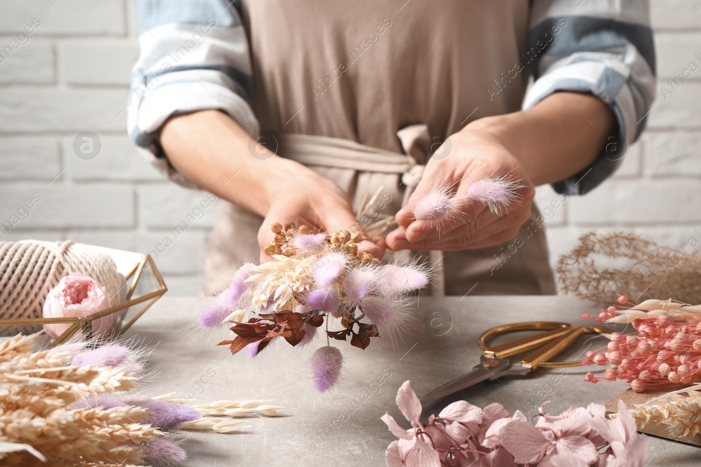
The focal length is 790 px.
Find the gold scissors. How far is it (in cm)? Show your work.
Pixel: (518, 346)
Endpoints: (420, 400), (609, 328)
Apparent span = √((609 − 420)² + (400 − 328)²) = 202 px
Actual span ≈ 18.5 cm
Distance from the camera = focal length × actual span / apparent span = 790 × 18.5 / 202 = 72.4 cm
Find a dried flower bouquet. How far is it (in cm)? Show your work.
Pixel: (315, 297)
Endpoints: (204, 311), (427, 282)
Apparent span = √((427 − 204)² + (311 − 282)²) = 225 px
Actual span ≈ 17.7 cm
Distance from the camera = focal length × actual span / apparent span = 790 × 17.7 / 225 = 62.1 cm
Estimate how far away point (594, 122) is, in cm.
96.2
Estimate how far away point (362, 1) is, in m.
0.95
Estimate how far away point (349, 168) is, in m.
0.99
